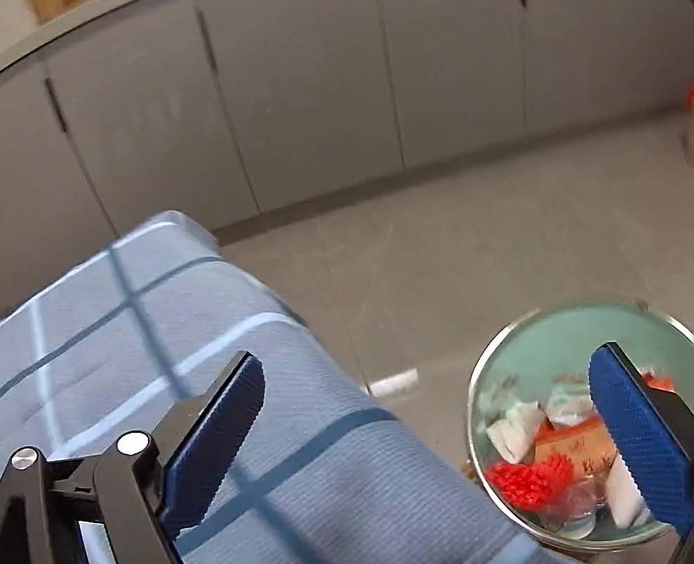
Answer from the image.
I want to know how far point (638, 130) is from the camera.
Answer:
In camera coordinates, point (638, 130) has a depth of 1.284 m.
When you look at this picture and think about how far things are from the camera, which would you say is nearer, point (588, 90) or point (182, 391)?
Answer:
Of the two, point (588, 90) and point (182, 391), the one nearest the camera is point (182, 391).
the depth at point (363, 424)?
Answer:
Looking through the camera, point (363, 424) is about 0.220 m away.
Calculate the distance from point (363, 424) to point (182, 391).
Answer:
The segment joining point (363, 424) and point (182, 391) has a length of 0.120 m.
